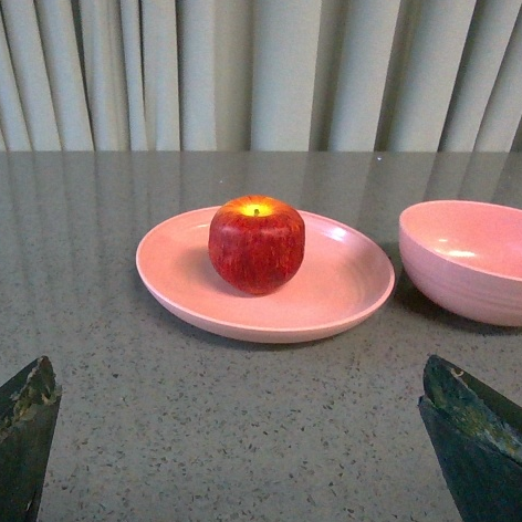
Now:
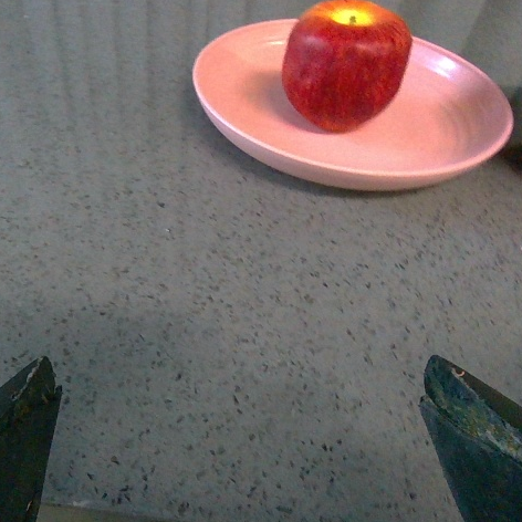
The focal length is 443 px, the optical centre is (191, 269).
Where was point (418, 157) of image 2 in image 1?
[329, 309]
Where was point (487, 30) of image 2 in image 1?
[369, 199]
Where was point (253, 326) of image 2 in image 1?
[205, 482]
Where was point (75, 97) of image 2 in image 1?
[34, 285]
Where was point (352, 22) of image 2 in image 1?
[256, 214]
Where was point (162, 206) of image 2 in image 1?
[115, 376]
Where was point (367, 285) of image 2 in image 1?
[302, 429]
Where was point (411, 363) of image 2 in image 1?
[349, 498]
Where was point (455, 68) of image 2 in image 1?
[345, 234]
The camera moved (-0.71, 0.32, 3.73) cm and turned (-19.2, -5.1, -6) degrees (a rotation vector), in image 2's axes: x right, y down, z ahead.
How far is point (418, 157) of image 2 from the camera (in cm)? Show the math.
Same point in image 1: (329, 309)
Lens distortion: small
Without the rotation = (329, 309) rotated by (19.2, 5.1, 6) degrees = (380, 175)
Shift in x = 380 - 418 = -38 px
Pixels from centre = 380 - 191 = 189 px
Depth = (focal length × move right - pixels from centre × move ahead) / shift = (443 × (-0.71) - 189 × 3.73) / (-38) = (-314.53 - 704.97) / (-38) = -1019.5 / (-38) = 26.8 cm
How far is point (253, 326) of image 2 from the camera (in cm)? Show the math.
Same point in image 1: (205, 482)
Lens distortion: small
Without the rotation = (205, 482) rotated by (19.2, 5.1, 6) degrees = (229, 322)
Shift in x = 229 - 253 = -24 px
Pixels from centre = 229 - 191 = 38 px
Depth = (focal length × move right - pixels from centre × move ahead) / shift = (443 × (-0.71) - 38 × 3.73) / (-24) = (-314.53 - 141.74) / (-24) = -456.27 / (-24) = 19.0 cm
